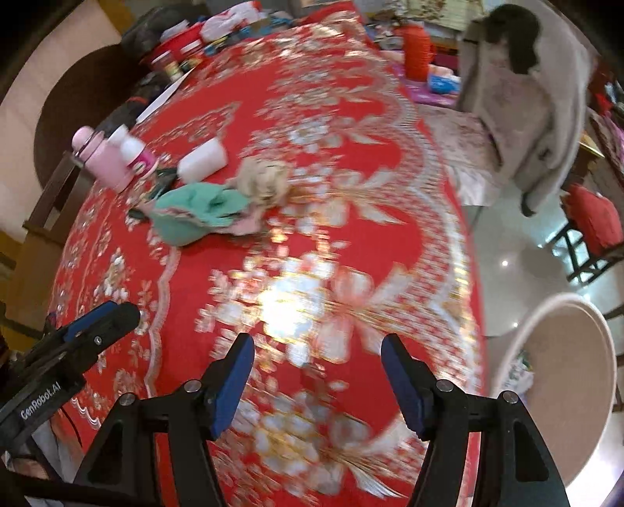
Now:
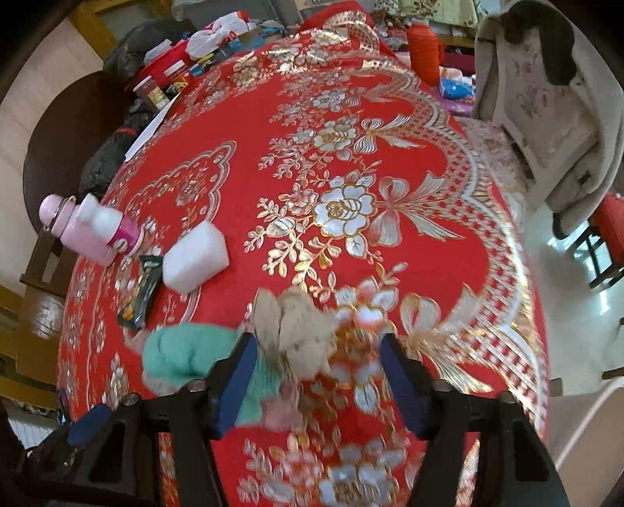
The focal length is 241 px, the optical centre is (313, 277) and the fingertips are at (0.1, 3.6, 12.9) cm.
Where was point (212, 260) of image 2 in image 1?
[216, 158]
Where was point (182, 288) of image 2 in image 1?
[191, 176]
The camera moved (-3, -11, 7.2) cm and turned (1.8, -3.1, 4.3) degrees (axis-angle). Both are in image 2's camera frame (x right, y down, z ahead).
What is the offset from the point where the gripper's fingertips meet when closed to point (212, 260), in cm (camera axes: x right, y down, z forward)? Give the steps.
Same point in image 1: (216, 158)
Lens distortion: too large to triangulate
Depth ≈ 18.1 cm
Right of the camera ≈ -8.1 cm
Down from the camera ≈ -1.3 cm
From the fingertips = (right, down, depth) − fingertips = (-8.1, -1.3, 18.1) − (0.1, 3.6, 12.9) = (-8.2, -4.9, 5.2) cm
Between the fingers? no
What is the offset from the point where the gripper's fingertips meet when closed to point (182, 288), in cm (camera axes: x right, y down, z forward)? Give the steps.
Same point in image 1: (191, 176)
Lens distortion: too large to triangulate
Depth ≈ 18.9 cm
Right of the camera ≈ -11.5 cm
Down from the camera ≈ 1.0 cm
From the fingertips = (right, down, depth) − fingertips = (-11.5, 1.0, 18.9) − (0.1, 3.6, 12.9) = (-11.6, -2.6, 6.0) cm
Between the fingers? no
